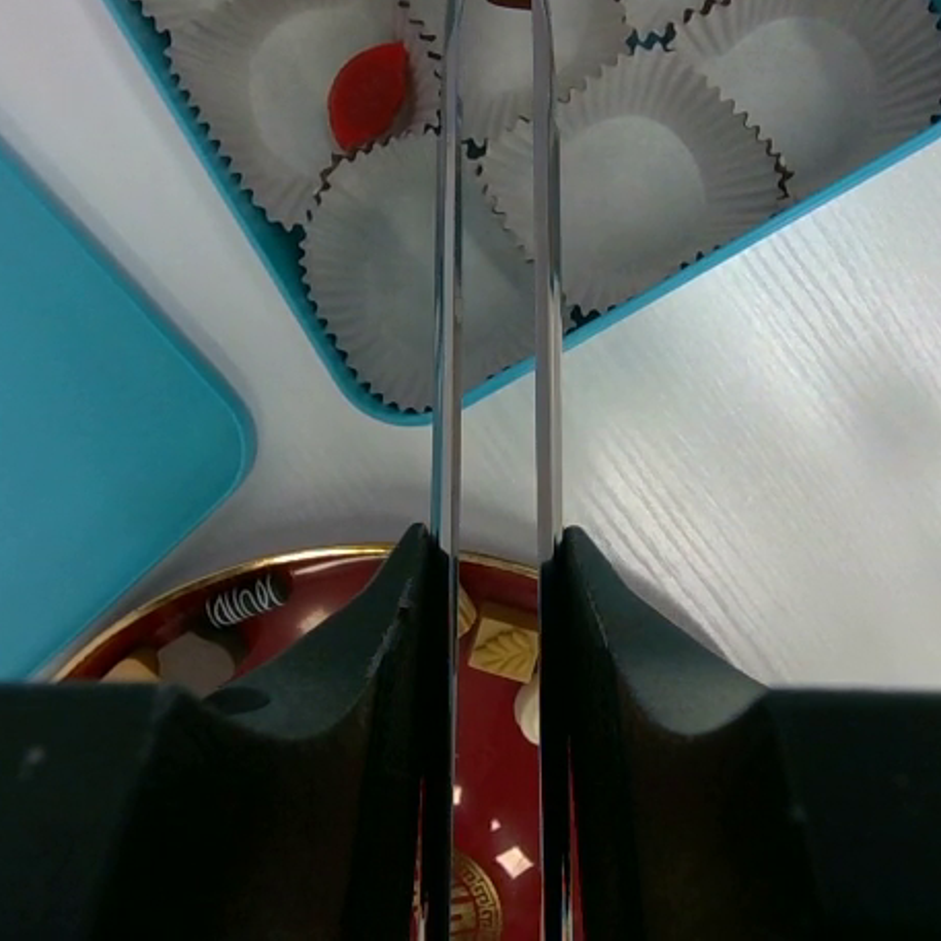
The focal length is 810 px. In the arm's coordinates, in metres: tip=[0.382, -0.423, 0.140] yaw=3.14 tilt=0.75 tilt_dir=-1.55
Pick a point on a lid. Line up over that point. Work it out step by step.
Lid: at (44, 435)
Spot straight below the gripper: (509, 459)
Error right in the picture ≈ -0.157 m
Error up in the picture ≈ 0.009 m
Picture right, in the arm's axes = (cos(yaw), sin(yaw)) = (cos(3.14), sin(3.14)) = (-1.000, 0.002)
Picture up, in the arm's axes = (-sin(yaw), cos(yaw)) = (-0.002, -1.000)
Move = error right × picture right + error up × picture up = -0.157 × (-1.000, 0.002) + 0.009 × (-0.002, -1.000) = (0.157, -0.009) m
New position = tip + move = (0.382, -0.423) + (0.157, -0.009) = (0.539, -0.432) m
Distance to move = √(0.157² + (-0.009)²) = 0.157 m
Lined up before moving (within 0.02 m)? 0.157 ≥ 0.02, so no
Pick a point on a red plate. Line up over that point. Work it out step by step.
Red plate: at (497, 816)
Spot straight below the gripper: (509, 459)
Error right in the picture ≈ -0.005 m
Error up in the picture ≈ -0.129 m
Picture right, in the arm's axes = (cos(yaw), sin(yaw)) = (cos(3.14), sin(3.14)) = (-1.000, 0.002)
Picture up, in the arm's axes = (-sin(yaw), cos(yaw)) = (-0.002, -1.000)
Move = error right × picture right + error up × picture up = -0.005 × (-1.000, 0.002) + (-0.129) × (-0.002, -1.000) = (0.005, 0.129) m
New position = tip + move = (0.382, -0.423) + (0.005, 0.129) = (0.387, -0.294) m
Distance to move = √(0.005² + 0.129²) = 0.129 m
Lined up before moving (within 0.02 m)? 0.129 ≥ 0.02, so no
